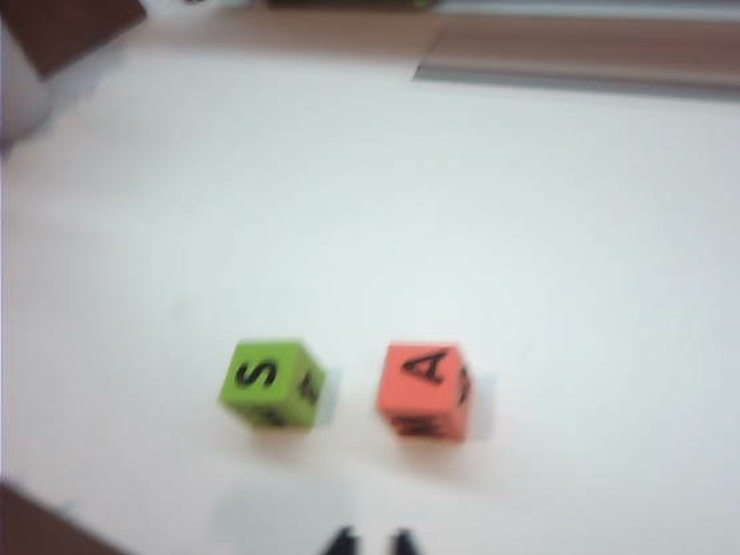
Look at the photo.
**After img = np.fliplr(img), which side of the orange block at (423,389) is the green letter block at (273,382) on, left or right?
Options: left | right**
right

**To shift a digital zoom from framing the green letter block at (273,382) to framing the orange block at (423,389), which horizontal direction must the view pan in the image, left or right?
Options: left | right**
right

